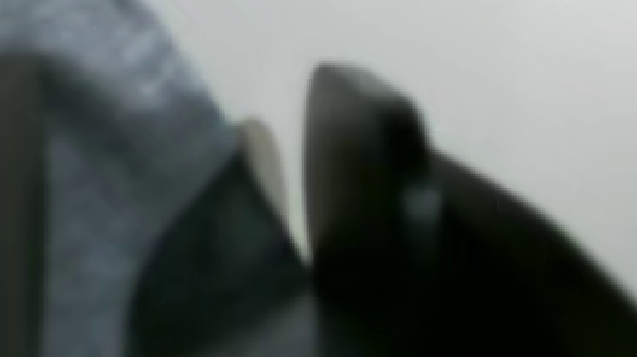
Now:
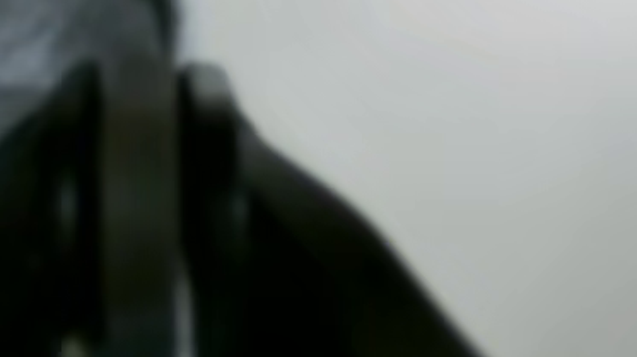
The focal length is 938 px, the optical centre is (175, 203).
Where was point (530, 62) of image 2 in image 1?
[606, 113]
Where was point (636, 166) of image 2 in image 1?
out of view
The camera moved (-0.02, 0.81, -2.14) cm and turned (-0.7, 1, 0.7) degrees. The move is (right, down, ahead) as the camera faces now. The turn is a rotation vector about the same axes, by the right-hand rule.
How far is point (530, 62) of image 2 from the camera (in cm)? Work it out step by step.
In image 1: (606, 113)
Lens distortion: small
Without the rotation = (606, 113) rotated by (0.7, -1, -0.7) degrees = (586, 97)
Disparity in x = 586 − 530 = 56 px
Pixels from centre = 586 − 175 = 411 px
Depth = (focal length × move right − pixels from centre × move ahead) / disparity = (938 × (-0.02) − 411 × (-2.14)) / 56 = (-18.76 − (-879.54)) / 56 = 860.78 / 56 = 15.4 cm
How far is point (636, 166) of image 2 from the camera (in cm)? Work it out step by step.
In image 1: out of view, so can't triangulate
Depth by eye ≈ 15.9 cm
